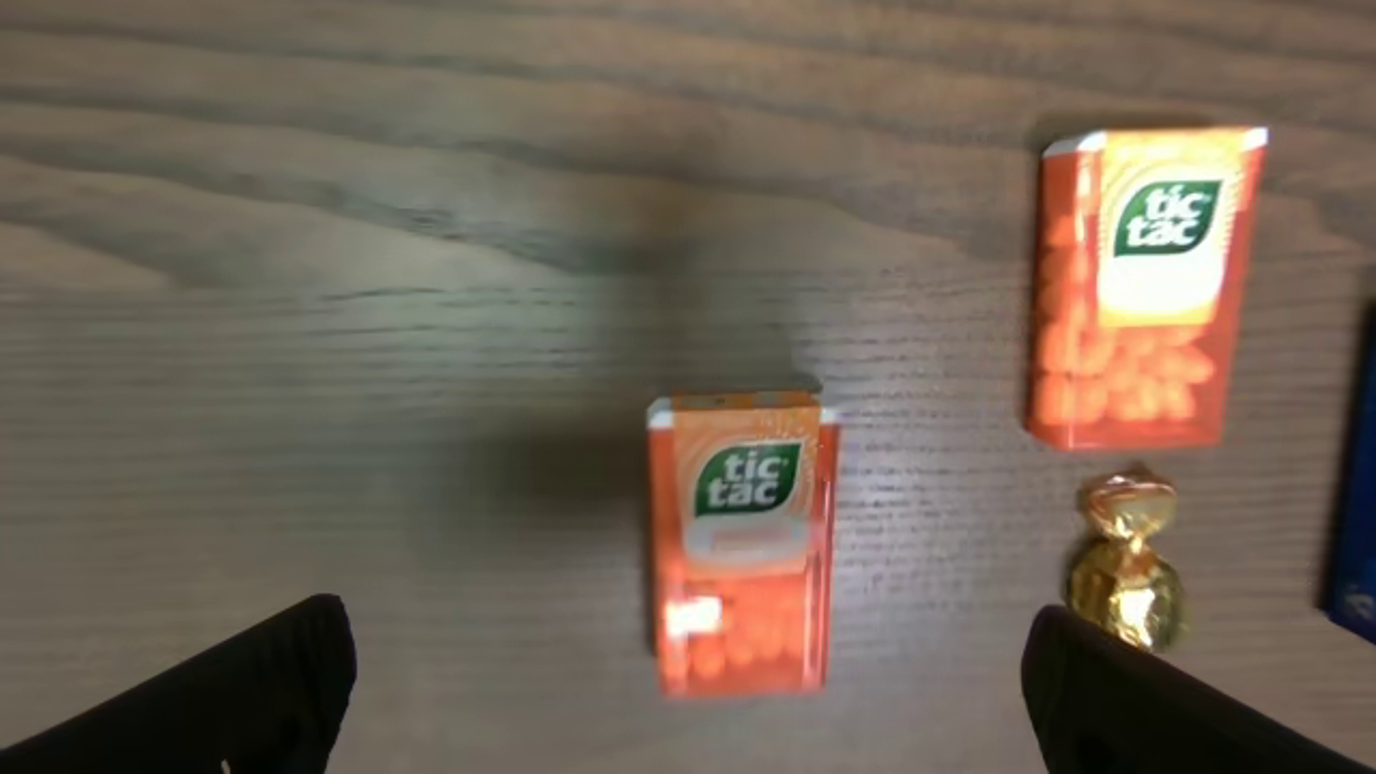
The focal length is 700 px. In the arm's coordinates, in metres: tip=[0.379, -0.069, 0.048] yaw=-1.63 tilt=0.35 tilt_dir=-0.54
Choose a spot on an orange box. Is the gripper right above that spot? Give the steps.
Orange box: at (738, 545)
Spot straight below the gripper: (652, 534)
Error right in the picture ~ 0.018 m
Error up in the picture ~ -0.003 m
Picture right, in the arm's axes = (cos(yaw), sin(yaw)) = (cos(-1.63), sin(-1.63)) = (-0.059, -0.998)
Picture up, in the arm's axes = (-sin(yaw), cos(yaw)) = (0.998, -0.059)
Move = error right * picture right + error up * picture up = 0.018 * (-0.059, -0.998) + (-0.003) * (0.998, -0.059) = (-0.004, -0.018) m
Target = tip + move = (0.379, -0.069) + (-0.004, -0.018) = (0.375, -0.087) m
Length of the move = sqrt((-0.004)**2 + (-0.018)**2) = 0.018 m
Lined up (within 0.02 m)? 0.018 < 0.02, so yes
